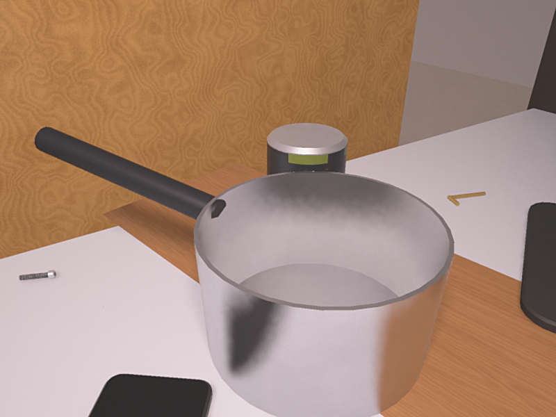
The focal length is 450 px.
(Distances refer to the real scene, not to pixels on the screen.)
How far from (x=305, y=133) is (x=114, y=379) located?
25.2 centimetres

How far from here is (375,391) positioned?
26.9 cm

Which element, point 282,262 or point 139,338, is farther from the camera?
point 282,262

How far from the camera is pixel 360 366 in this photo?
25.2 centimetres

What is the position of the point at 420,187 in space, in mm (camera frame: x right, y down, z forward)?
(179, -27, 563)

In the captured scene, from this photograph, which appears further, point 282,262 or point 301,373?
point 282,262

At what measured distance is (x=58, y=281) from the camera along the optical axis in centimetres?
39.6

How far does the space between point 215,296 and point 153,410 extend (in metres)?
0.083

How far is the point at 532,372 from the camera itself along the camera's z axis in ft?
1.025

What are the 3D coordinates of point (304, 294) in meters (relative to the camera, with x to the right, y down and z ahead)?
(0.022, 0.072, 0.377)

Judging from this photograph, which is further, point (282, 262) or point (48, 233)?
point (48, 233)

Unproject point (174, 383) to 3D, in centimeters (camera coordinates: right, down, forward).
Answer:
(-6.8, 11.5, 29.3)

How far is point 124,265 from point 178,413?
181 mm

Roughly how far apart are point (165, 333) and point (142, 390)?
59 millimetres

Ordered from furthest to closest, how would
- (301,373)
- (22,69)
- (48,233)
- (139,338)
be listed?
(48,233)
(22,69)
(139,338)
(301,373)

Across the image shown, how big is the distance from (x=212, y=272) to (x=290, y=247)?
0.513 ft

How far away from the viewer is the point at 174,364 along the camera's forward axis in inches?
12.48

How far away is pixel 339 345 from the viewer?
241 mm

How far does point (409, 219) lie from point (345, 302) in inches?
3.39

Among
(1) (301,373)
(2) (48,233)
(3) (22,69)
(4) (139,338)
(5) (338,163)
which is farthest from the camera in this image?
(2) (48,233)

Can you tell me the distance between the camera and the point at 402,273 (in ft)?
1.195

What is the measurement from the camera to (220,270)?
357mm

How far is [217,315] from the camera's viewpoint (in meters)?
0.273
